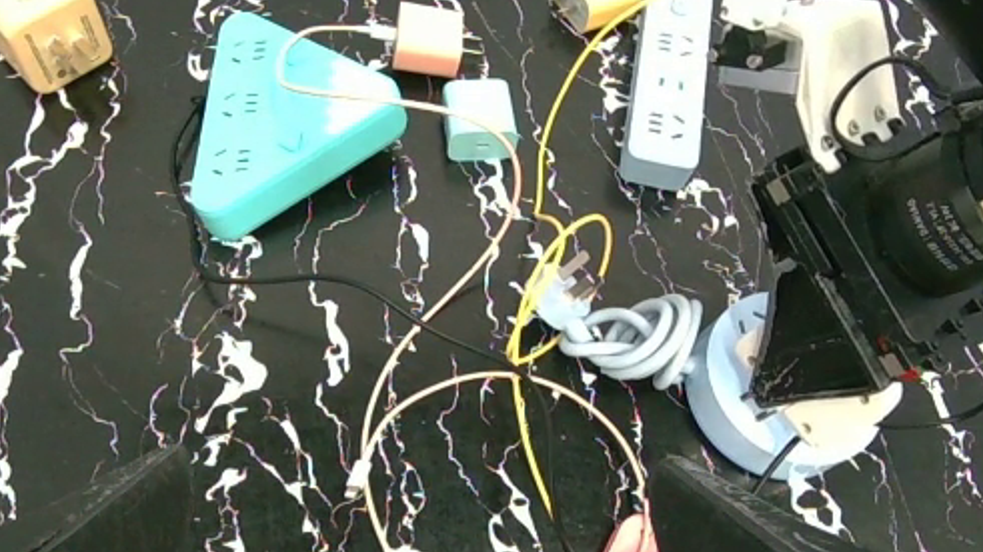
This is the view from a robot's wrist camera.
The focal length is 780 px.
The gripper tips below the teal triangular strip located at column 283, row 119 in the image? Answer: Yep
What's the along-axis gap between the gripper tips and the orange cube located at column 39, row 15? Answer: 36.1 cm
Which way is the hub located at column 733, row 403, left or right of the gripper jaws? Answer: Right
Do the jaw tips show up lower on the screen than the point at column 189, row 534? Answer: Nope
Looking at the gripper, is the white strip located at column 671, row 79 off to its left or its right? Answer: Right
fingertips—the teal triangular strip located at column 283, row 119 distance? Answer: 34.9 cm
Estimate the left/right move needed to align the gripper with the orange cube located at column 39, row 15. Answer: Left: 23.0 cm
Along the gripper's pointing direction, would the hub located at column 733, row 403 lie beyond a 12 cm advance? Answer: Yep
